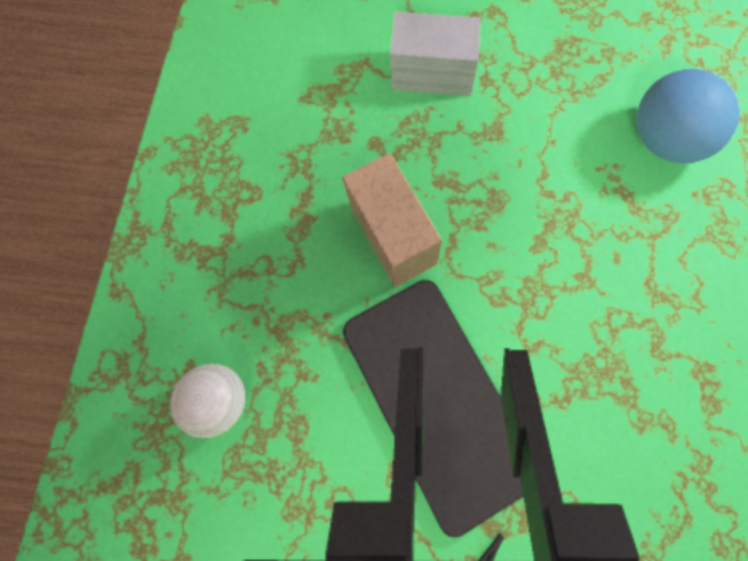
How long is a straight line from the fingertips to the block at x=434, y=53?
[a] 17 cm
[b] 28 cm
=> b
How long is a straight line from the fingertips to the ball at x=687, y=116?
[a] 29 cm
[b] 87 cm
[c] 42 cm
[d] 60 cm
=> a
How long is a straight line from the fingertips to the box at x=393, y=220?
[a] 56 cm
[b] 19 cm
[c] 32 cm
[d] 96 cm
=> b
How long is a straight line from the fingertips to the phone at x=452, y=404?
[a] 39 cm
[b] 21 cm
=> b
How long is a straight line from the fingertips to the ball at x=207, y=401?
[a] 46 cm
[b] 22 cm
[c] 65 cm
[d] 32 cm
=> b
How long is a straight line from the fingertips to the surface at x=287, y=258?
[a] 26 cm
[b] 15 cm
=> a
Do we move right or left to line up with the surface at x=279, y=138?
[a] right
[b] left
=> b
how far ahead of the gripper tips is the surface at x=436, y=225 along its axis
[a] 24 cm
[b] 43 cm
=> a
